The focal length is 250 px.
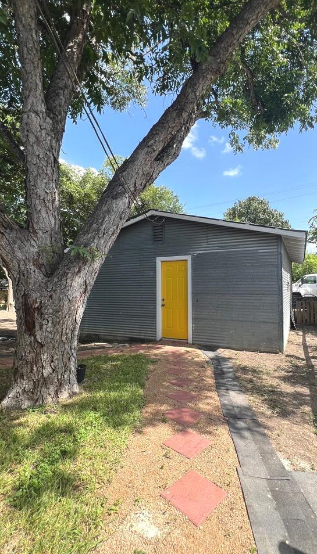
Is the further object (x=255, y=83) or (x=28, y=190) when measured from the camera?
(x=255, y=83)

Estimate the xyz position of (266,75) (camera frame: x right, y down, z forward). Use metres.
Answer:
(2.48, -4.62, 5.66)

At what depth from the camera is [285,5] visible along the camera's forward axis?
490 cm

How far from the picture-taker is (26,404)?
2.77m

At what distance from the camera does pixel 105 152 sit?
12.9 feet

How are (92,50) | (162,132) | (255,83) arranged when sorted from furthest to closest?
(255,83), (92,50), (162,132)

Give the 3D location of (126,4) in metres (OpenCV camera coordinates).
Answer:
(-0.42, -3.57, 3.24)

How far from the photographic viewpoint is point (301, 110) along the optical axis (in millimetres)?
5798

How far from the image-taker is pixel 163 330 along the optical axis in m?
7.15

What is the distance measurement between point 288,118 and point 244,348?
18.1 feet

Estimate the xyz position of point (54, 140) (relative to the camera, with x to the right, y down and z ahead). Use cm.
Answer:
(-126, -166, 303)

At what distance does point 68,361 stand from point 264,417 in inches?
93.7

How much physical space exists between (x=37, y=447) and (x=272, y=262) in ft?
18.1

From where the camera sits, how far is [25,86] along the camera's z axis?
9.33 feet

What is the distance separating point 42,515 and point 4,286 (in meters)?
20.9

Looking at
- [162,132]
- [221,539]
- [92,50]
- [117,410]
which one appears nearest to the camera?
[221,539]

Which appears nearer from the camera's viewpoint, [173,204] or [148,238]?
[148,238]

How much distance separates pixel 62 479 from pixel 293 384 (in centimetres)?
364

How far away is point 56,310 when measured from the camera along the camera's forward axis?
279cm

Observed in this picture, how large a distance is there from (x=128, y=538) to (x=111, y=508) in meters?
0.21

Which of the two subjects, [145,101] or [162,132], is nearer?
[162,132]

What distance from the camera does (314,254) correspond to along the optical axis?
21.0 metres

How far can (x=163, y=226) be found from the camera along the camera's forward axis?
23.5 ft
